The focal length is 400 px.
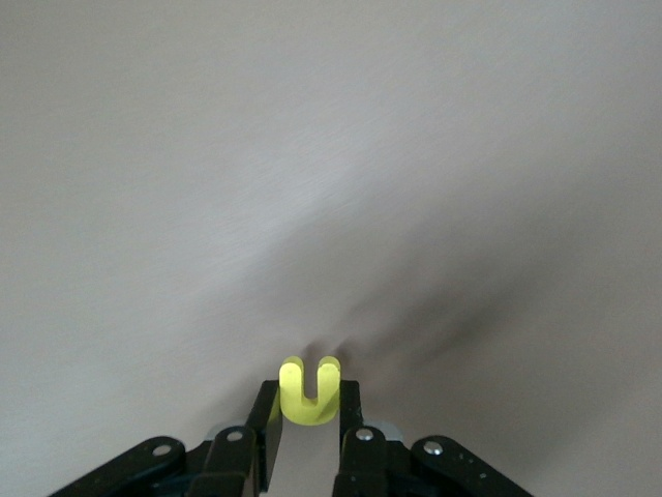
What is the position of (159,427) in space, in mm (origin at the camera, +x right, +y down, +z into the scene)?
(-82, 81, 186)

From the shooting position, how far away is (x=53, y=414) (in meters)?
0.188

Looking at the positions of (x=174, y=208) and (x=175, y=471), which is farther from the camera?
(x=174, y=208)

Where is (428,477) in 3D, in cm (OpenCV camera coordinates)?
(2.4, 5.8, 10.2)

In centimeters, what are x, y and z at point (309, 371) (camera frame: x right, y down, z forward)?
(-1.1, 5.4, 18.2)

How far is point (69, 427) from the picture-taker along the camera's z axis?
0.188 meters

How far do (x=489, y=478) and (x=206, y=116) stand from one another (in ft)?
0.561

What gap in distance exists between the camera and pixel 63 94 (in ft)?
0.593

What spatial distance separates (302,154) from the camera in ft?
0.584

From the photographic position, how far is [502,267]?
178mm

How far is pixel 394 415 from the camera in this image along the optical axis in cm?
18.2

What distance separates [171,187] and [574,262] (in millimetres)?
184

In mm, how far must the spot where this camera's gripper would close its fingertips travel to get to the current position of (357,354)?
32

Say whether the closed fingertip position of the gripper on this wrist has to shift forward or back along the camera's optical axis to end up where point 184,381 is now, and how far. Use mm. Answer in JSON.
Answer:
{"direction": "forward", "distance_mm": 20}

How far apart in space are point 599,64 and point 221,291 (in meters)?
0.194

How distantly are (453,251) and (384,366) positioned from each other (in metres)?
0.060

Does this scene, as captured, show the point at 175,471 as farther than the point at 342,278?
No

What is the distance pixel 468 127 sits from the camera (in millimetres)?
175

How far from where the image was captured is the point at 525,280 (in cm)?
17.7

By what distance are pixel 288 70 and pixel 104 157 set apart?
0.302 ft

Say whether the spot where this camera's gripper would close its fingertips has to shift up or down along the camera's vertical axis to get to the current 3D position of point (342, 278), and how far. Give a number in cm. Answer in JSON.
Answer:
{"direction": "up", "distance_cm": 5.1}

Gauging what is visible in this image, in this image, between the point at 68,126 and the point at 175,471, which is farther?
the point at 68,126

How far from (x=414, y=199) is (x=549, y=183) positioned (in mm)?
60

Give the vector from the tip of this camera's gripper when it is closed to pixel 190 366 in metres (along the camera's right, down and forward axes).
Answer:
(-0.056, -0.010, 0.020)

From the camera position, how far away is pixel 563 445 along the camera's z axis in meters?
0.180
